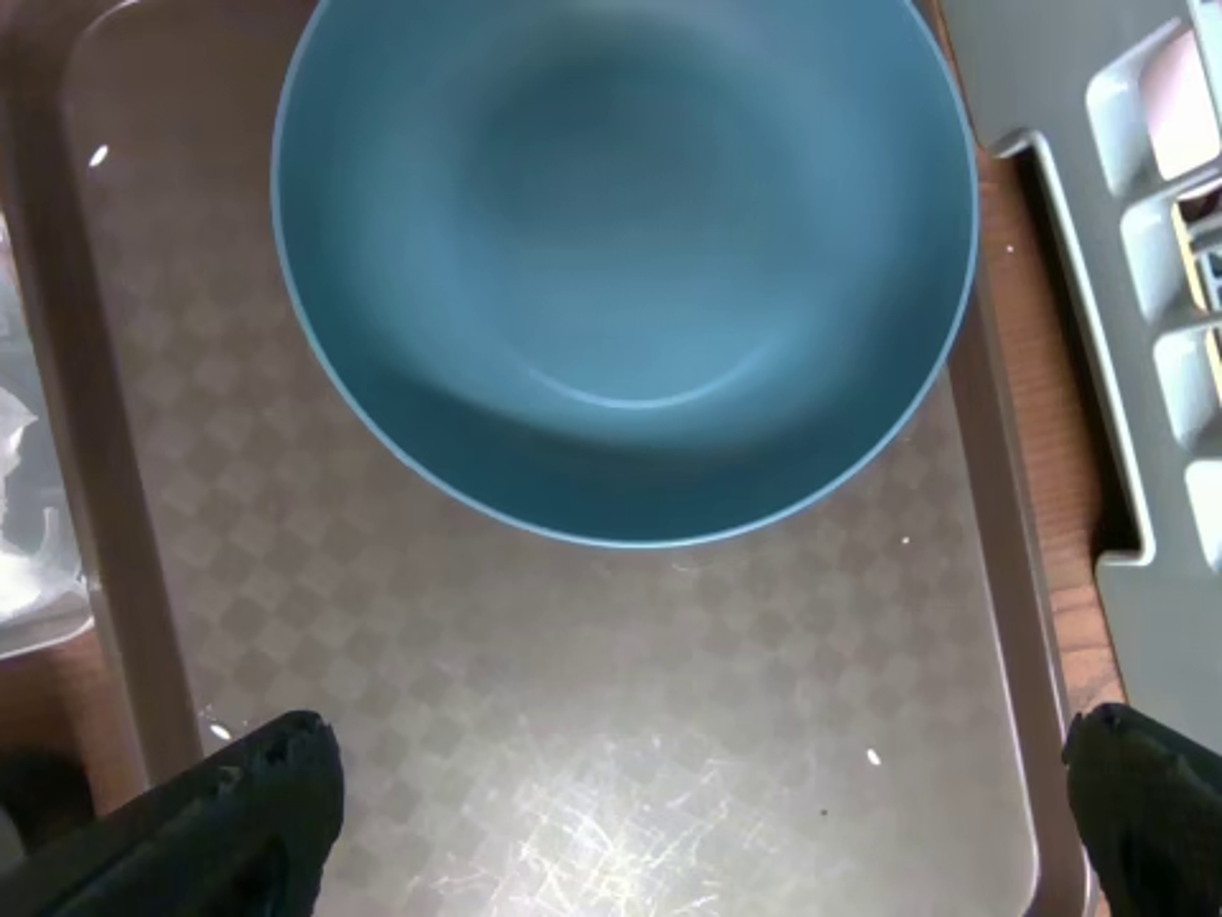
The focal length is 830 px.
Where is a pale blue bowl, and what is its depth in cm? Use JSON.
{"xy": [627, 217], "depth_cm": 28.2}
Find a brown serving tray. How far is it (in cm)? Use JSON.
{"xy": [729, 727], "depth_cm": 28.8}
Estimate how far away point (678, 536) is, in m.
0.23
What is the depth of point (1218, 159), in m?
0.22
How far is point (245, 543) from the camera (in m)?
0.27
